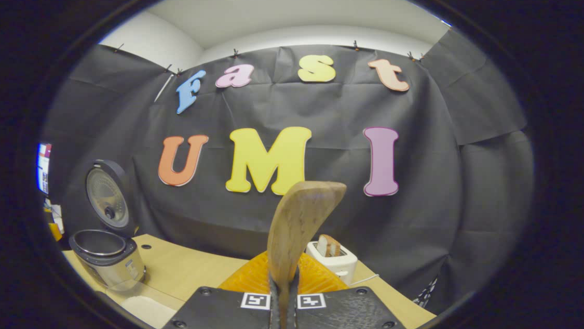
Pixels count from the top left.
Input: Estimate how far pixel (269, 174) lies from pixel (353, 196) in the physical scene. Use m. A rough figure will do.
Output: 0.34 m
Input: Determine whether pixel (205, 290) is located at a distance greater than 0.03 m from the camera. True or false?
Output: True
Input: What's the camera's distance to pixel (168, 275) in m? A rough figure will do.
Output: 0.35 m
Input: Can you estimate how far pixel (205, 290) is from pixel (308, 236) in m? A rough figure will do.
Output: 0.07 m
